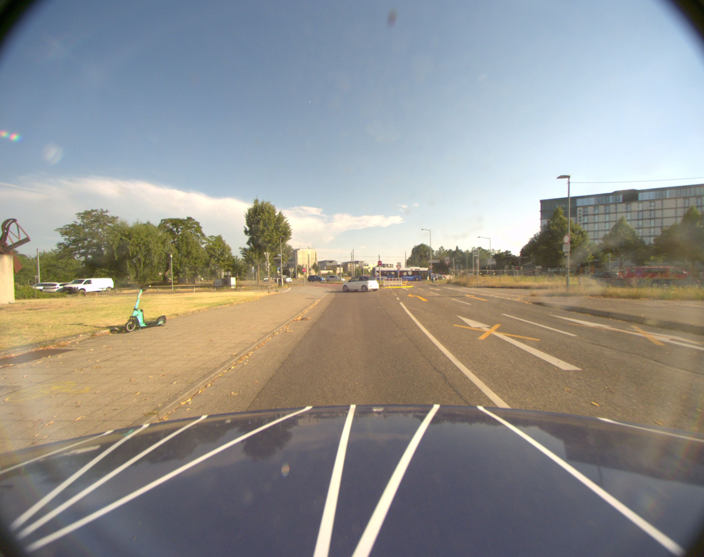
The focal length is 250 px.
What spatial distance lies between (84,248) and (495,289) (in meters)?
58.9

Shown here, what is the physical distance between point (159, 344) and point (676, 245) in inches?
2991

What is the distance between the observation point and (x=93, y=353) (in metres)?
5.28

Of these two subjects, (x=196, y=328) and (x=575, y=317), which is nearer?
(x=196, y=328)

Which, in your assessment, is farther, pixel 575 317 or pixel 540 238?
pixel 540 238

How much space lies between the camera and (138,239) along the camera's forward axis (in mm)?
37480

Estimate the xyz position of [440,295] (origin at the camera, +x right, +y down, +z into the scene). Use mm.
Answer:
(6350, 1027, 18066)

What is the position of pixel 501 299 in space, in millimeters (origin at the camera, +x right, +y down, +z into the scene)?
(8961, 1086, 14918)

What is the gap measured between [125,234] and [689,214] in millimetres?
96864

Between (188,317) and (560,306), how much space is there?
48.7 ft

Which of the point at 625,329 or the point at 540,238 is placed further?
the point at 540,238

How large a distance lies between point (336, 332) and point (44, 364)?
5973 mm

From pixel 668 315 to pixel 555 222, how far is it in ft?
183

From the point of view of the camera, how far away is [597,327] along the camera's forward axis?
694cm

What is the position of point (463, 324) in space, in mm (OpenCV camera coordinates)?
(3481, 1351, 7844)

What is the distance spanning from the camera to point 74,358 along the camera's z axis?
4996 mm

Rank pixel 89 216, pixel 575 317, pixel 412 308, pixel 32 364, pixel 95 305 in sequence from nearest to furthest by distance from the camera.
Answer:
1. pixel 32 364
2. pixel 575 317
3. pixel 412 308
4. pixel 95 305
5. pixel 89 216

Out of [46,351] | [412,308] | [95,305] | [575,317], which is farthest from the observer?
[95,305]

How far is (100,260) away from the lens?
134 feet

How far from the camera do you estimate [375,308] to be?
40.1 ft

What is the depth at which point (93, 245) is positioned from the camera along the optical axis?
39.5m

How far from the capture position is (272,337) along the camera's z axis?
6.76 meters

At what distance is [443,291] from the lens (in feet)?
73.3
